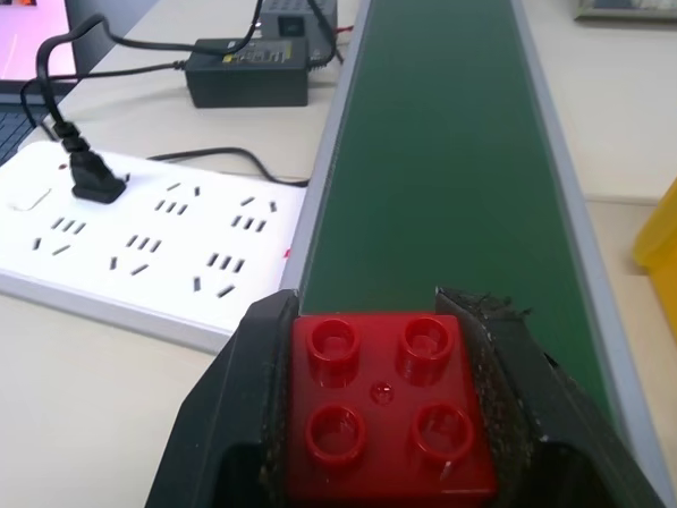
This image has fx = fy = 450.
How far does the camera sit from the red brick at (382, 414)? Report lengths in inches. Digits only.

3

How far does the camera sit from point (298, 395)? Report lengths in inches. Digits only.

3

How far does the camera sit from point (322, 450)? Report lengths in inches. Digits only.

3

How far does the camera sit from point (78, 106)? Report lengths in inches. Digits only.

14

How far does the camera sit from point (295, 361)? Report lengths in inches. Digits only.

3

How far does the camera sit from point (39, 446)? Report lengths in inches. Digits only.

7

